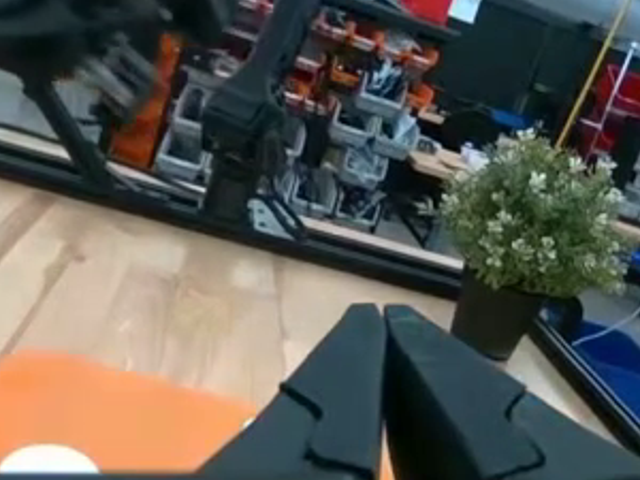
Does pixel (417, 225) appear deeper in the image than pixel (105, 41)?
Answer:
Yep.
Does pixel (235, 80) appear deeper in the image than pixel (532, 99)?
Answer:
Nope.
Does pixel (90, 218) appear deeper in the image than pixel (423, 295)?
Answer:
Nope.
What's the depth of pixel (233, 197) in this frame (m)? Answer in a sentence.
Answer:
I'd estimate 0.760 m.
